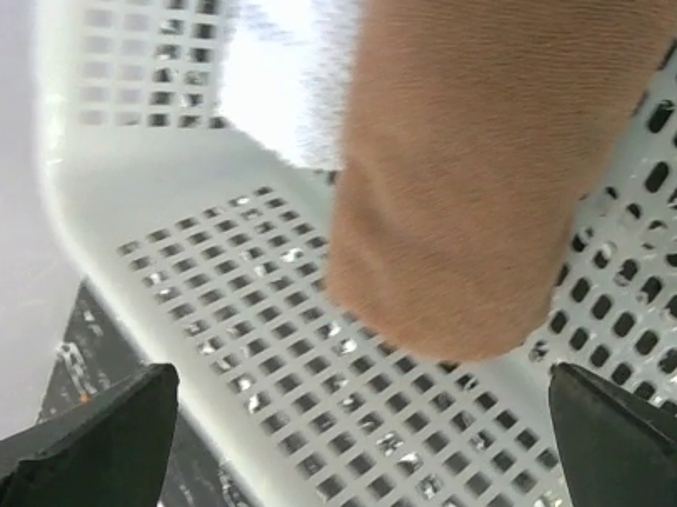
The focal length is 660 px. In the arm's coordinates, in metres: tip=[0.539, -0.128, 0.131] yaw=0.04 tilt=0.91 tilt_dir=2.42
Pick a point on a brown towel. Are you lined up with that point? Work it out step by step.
Brown towel: at (524, 10)
Going straight down, the gripper lands at: (498, 318)
Gap right in the image ≈ 0.011 m
Gap up in the image ≈ 0.081 m
Image right, in the arm's axes = (cos(yaw), sin(yaw)) = (cos(0.04), sin(0.04)) = (0.999, 0.040)
Image up, in the arm's axes = (-sin(yaw), cos(yaw)) = (-0.040, 0.999)
Move = gap right × image right + gap up × image up = 0.011 × (0.999, 0.040) + 0.081 × (-0.040, 0.999) = (0.008, 0.081) m
Goal = tip + move = (0.539, -0.128) + (0.008, 0.081) = (0.547, -0.047) m
Length of the move = √(0.008² + 0.081²) = 0.081 m
Lined up (within 0.02 m)? 0.081 ≥ 0.02, so no
